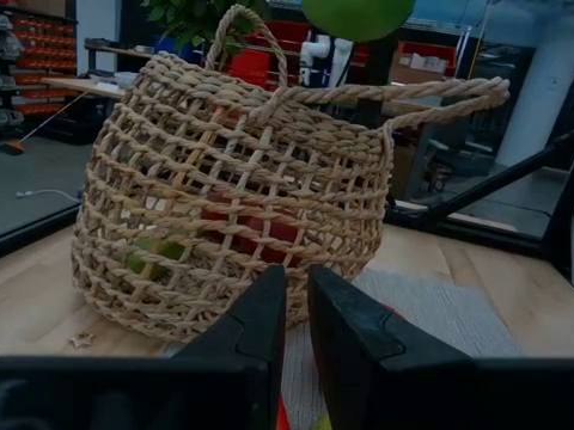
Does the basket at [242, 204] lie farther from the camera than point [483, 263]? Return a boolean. False
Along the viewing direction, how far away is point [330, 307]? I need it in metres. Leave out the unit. 0.083
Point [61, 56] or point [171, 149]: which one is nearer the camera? point [171, 149]
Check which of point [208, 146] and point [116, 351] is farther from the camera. point [116, 351]
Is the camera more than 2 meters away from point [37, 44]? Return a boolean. True
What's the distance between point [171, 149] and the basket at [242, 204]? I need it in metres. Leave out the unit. 0.063
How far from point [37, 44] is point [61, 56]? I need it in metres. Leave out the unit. 0.310
